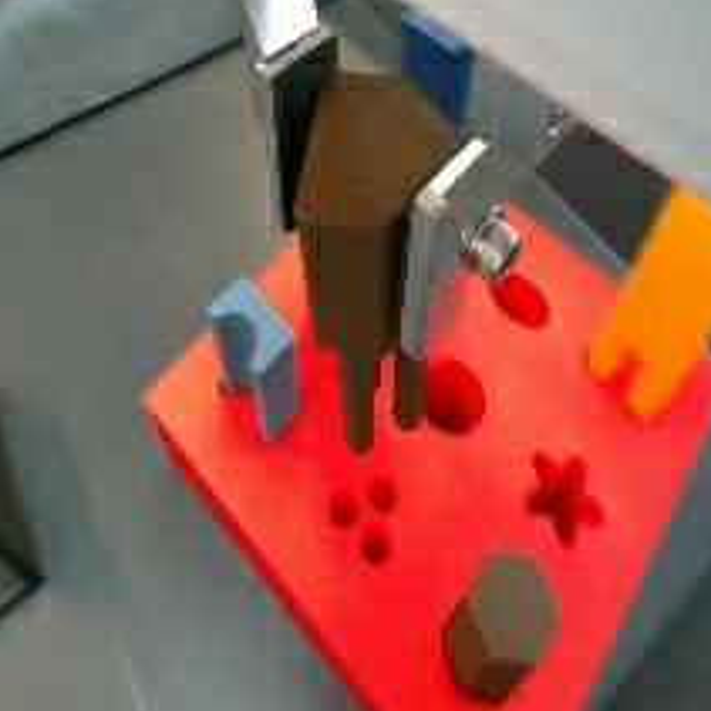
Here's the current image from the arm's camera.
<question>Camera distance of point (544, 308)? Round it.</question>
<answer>Somewhere near 32 cm.</answer>
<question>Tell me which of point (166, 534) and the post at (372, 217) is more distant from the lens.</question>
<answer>Point (166, 534) is further away.</answer>
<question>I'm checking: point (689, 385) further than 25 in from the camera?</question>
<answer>nope</answer>
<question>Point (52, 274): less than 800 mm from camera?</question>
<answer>yep</answer>
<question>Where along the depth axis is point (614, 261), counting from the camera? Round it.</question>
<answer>Estimated at 40 cm.</answer>
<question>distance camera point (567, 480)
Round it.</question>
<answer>28 cm or so.</answer>
